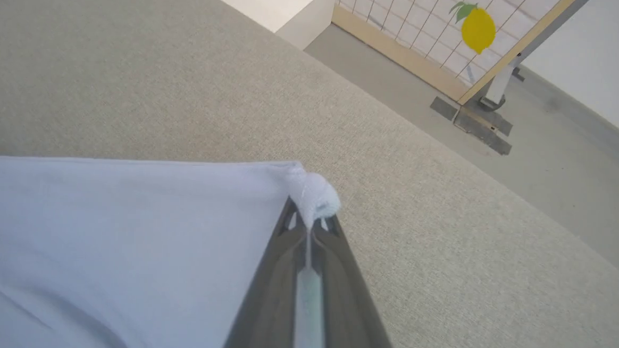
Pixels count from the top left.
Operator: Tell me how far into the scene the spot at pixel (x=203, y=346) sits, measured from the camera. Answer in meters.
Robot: Approximately 0.181 meters
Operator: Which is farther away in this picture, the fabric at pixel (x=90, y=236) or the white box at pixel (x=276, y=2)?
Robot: The white box
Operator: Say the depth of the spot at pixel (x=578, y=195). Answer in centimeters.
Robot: Approximately 68.5 centimeters
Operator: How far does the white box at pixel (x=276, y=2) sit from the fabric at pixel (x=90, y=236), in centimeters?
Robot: Approximately 62.7 centimeters
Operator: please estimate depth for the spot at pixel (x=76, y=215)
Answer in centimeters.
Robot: Approximately 19.3 centimeters
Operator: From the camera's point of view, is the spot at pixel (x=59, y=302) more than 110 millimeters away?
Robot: Yep
